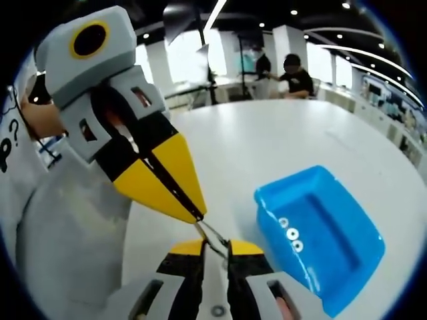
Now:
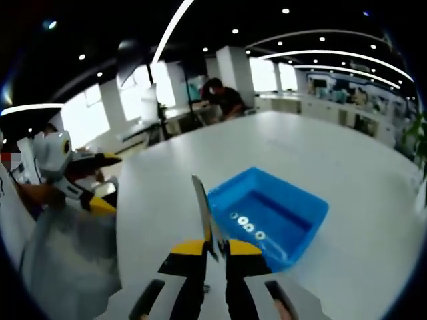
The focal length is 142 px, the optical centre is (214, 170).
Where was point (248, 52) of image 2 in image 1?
[306, 37]
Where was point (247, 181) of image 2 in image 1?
[310, 181]
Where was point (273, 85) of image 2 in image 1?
[329, 76]
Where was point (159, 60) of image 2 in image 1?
[212, 27]
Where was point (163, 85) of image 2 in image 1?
[215, 52]
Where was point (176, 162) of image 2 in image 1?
[221, 131]
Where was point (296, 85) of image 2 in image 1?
[351, 84]
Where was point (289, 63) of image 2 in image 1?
[347, 59]
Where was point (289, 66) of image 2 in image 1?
[347, 62]
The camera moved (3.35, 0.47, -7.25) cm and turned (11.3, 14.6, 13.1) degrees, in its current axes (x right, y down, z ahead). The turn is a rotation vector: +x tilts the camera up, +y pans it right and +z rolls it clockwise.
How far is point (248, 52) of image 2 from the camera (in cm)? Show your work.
Same point in image 1: (306, 37)
Lens distortion: too large to triangulate
Estimated depth ~ 333.9 cm
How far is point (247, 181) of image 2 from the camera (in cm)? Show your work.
Same point in image 1: (310, 181)
Lens distortion: too large to triangulate
Estimated depth ~ 28.2 cm
